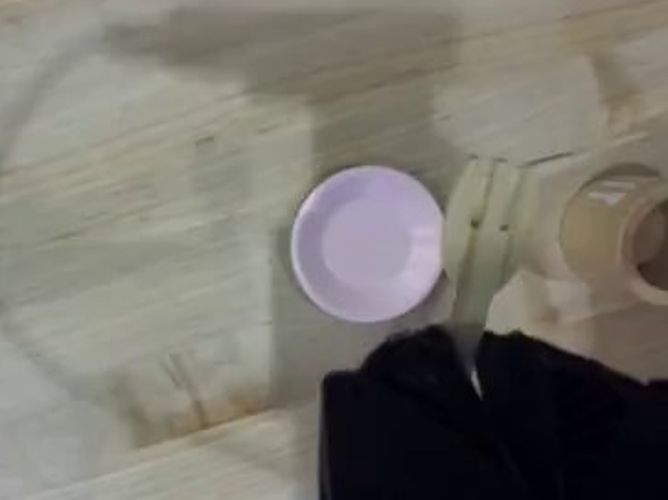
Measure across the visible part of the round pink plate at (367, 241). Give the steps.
True span ≈ 7.9 cm
Opposite edges: (366, 166), (366, 322)
Apparent span = 322 - 166 = 156 px
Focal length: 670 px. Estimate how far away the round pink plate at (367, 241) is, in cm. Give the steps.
Depth = focal length * true span / apparent span = 670 * 7.9 / 156 = 33.9 cm
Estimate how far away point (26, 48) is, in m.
0.314
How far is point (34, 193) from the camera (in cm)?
32.7
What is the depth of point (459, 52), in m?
0.333
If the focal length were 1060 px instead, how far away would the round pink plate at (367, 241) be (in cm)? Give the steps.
Depth = focal length * true span / apparent span = 1060 * 7.9 / 156 = 53.7 cm
